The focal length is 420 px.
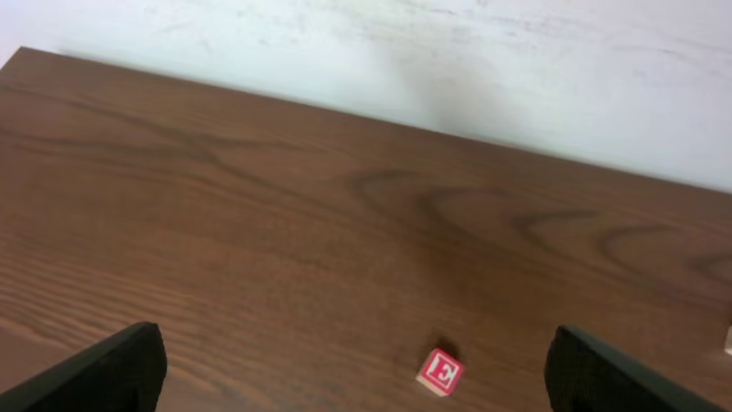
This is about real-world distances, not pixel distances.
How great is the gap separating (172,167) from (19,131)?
212 mm

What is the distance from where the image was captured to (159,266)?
44.3cm

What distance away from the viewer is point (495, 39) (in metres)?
0.443

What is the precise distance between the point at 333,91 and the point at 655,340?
471 mm

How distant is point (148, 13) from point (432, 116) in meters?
0.395

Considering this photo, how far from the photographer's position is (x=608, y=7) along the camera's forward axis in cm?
38.8

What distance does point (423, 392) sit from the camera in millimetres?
402

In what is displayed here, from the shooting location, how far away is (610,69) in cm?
44.2

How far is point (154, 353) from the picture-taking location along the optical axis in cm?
9.2

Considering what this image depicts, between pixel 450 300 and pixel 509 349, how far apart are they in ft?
0.241

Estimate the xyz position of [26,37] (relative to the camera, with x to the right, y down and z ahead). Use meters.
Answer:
(-0.535, -0.265, 0.627)

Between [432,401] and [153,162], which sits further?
[153,162]

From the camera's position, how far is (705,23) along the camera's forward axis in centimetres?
38.1

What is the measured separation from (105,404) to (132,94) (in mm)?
573

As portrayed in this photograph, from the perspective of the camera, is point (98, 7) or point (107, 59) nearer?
point (98, 7)

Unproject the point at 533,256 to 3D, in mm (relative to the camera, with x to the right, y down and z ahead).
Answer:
(186, 56, 471)

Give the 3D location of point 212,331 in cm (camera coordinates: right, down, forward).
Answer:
(-15.5, 12.6, 41.5)

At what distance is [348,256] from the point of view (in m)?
0.460

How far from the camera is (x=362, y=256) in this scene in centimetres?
46.1

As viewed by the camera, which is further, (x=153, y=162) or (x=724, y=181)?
(x=724, y=181)

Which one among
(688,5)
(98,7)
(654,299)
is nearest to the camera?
(688,5)

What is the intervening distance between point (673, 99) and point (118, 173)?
63.6 centimetres

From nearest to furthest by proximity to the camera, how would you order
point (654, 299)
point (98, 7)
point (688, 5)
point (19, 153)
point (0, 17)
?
1. point (688, 5)
2. point (654, 299)
3. point (19, 153)
4. point (98, 7)
5. point (0, 17)
